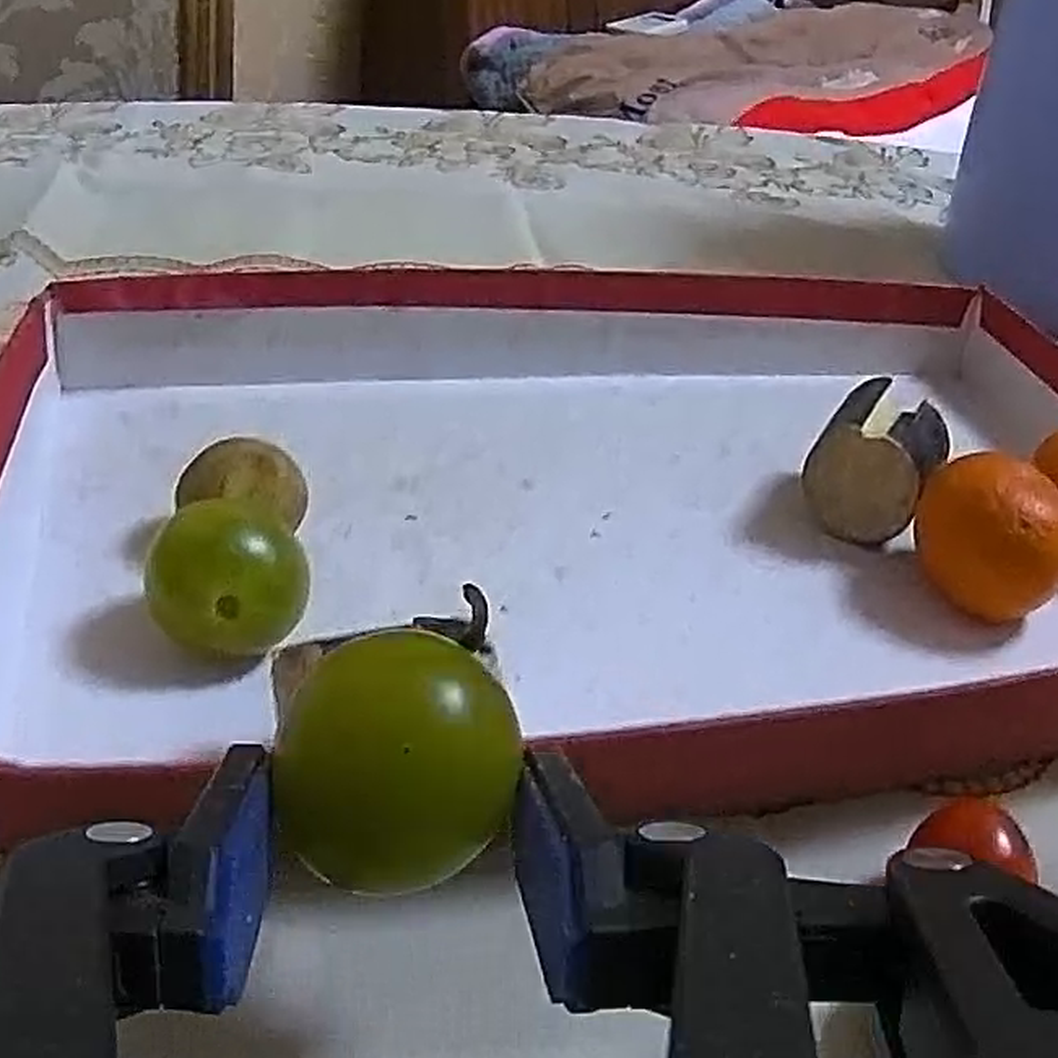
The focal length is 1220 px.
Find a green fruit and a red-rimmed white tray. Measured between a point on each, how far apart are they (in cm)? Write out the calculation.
Green fruit: pixel (400, 740), depth: about 14.1 cm
Red-rimmed white tray: pixel (581, 447), depth: about 34.4 cm
Offset in the image plane: about 6.7 cm
Depth offset = 34.4 - 14.1 = 20.3 cm
Distance = sqrt(offset in the image plane^2 + depth offset^2) = sqrt(6.7^2 + 20.3^2) = 21.4 cm
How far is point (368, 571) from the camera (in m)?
0.289
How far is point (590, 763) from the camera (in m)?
0.200
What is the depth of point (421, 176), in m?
0.566
